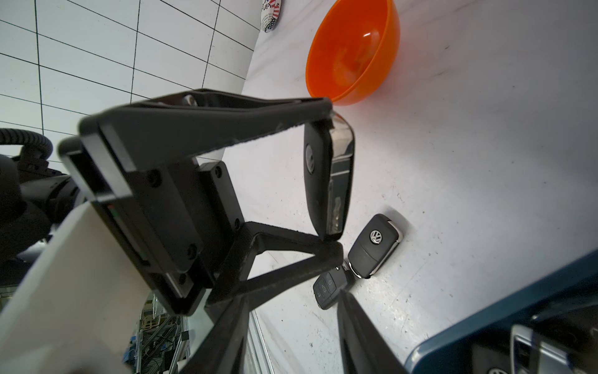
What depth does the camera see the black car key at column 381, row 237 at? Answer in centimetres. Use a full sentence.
In camera coordinates, the black car key at column 381, row 237 has a depth of 20.8 centimetres.
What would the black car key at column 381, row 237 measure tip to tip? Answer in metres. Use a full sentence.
The longest measurement of the black car key at column 381, row 237 is around 0.067 metres.
